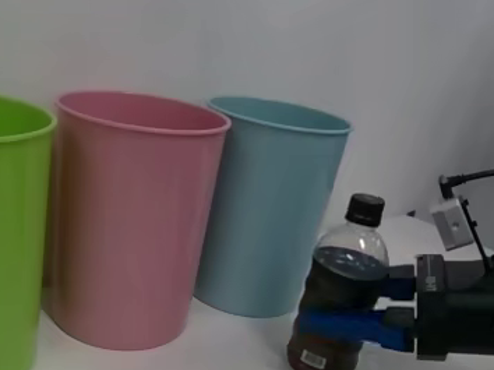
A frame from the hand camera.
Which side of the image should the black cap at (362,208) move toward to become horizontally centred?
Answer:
left
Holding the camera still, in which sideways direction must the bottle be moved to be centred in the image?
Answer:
left
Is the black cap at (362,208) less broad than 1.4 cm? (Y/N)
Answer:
N
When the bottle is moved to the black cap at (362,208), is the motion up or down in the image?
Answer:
up
